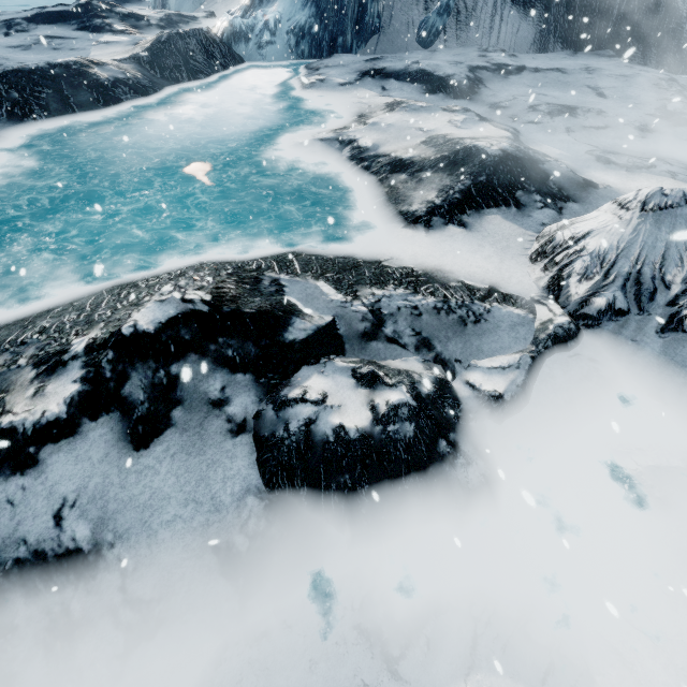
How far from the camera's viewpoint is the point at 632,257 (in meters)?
4.86

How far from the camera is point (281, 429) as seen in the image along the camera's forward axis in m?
3.28

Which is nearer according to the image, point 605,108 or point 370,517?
point 370,517

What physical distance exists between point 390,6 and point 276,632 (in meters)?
24.5

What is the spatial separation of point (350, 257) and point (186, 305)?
9.52ft

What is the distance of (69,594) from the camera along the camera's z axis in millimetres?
2748

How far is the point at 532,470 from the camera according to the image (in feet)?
11.9

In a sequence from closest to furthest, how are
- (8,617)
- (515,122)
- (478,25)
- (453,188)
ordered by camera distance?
(8,617) → (453,188) → (515,122) → (478,25)

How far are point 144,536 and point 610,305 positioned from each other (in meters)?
6.01

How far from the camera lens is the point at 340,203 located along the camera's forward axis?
7.45 m

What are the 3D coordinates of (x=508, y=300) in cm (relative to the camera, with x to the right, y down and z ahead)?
(243, -64, 506)

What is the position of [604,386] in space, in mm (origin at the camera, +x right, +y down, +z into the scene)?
(3255, 541, 4277)

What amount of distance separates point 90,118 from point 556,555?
14.8 m

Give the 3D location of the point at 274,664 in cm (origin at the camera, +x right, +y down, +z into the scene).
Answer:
(-51, 238, 254)

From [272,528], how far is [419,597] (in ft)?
4.56

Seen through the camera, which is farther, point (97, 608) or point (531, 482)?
point (531, 482)

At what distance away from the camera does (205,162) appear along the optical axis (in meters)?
8.80

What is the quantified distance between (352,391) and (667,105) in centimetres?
1556

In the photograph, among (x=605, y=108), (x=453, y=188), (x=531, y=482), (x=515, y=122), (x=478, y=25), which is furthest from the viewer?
(x=478, y=25)

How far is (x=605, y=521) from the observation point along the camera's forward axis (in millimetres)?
3377

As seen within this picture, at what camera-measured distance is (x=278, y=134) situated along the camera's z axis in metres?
10.0

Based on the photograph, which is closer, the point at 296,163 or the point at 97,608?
the point at 97,608

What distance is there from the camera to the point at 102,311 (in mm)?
3885
